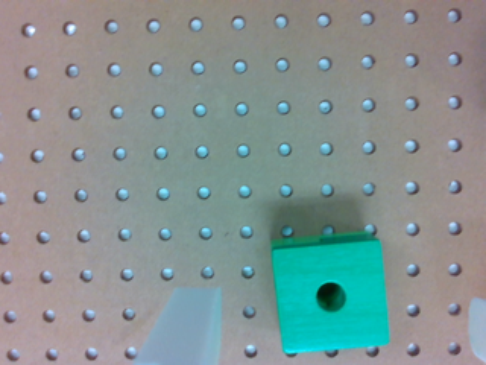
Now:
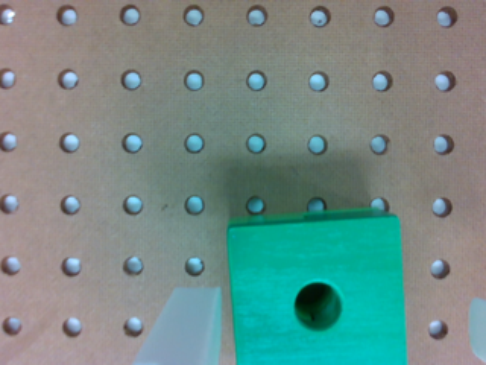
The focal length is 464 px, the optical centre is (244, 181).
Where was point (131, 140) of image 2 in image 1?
[202, 190]
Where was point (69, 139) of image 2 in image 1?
[162, 190]
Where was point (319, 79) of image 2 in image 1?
[326, 146]
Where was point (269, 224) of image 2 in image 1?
[298, 246]
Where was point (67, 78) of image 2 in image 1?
[159, 151]
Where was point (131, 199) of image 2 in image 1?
[204, 229]
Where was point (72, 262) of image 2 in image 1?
[167, 271]
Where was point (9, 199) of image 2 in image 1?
[124, 231]
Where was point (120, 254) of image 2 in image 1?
[198, 265]
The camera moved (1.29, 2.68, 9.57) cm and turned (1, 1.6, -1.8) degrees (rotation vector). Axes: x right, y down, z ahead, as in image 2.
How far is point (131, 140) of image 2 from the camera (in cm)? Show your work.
Match in image 1: (202, 190)
Lens distortion: small
Without the rotation = (202, 190) rotated by (-1, -1.6, 1.8) degrees = (188, 197)
Parallax in x = 188 - 131 = 57 px
Pixels from centre = 188 - 244 = -56 px
Depth = (focal length * move right - pixels from centre * move ahead) / parallax = (464 * 1.29 - (-56) * 9.57) / 57 = (598.56 - (-535.92)) / 57 = 1134.48 / 57 = 19.9 cm
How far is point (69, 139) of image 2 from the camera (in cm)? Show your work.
Match in image 1: (162, 190)
Lens distortion: small
Without the rotation = (162, 190) rotated by (-1, -1.6, 1.8) degrees = (148, 195)
Parallax in x = 148 - 69 = 79 px
Pixels from centre = 148 - 244 = -96 px
Depth = (focal length * move right - pixels from centre * move ahead) / parallax = (464 * 1.29 - (-96) * 9.57) / 79 = (598.56 - (-918.72)) / 79 = 1517.28 / 79 = 19.2 cm
